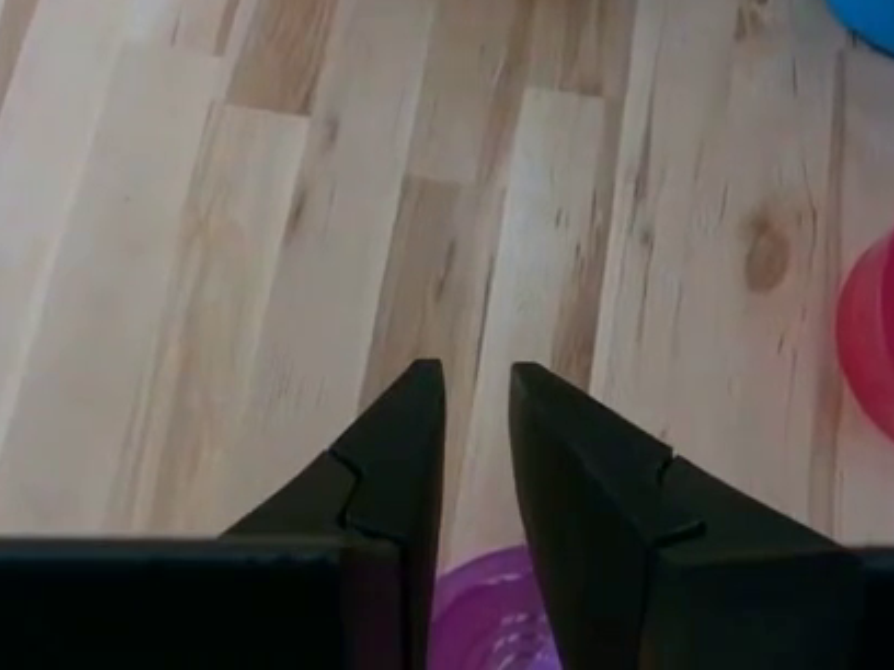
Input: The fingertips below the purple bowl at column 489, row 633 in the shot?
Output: no
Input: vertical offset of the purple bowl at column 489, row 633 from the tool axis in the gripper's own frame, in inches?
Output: 6.0 down
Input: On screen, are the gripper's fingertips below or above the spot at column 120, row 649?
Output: above
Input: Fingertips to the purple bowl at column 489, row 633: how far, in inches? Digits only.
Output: 7.3
